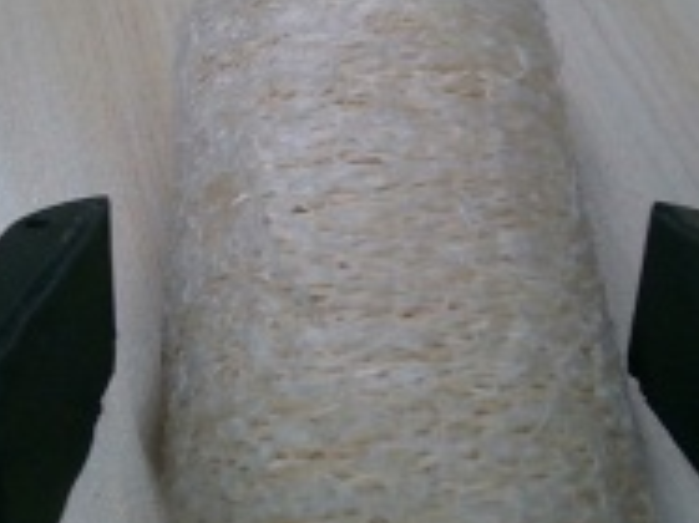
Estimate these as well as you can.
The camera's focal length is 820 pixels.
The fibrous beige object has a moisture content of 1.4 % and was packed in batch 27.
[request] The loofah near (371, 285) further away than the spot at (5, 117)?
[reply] no
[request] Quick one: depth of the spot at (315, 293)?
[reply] around 71 millimetres
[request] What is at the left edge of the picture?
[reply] a dark gripper finger
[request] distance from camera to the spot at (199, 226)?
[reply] around 81 millimetres
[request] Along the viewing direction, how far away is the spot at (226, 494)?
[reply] around 69 millimetres
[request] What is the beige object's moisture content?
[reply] 1.4 %
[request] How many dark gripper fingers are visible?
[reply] two
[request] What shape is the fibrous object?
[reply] roughly cylindrical
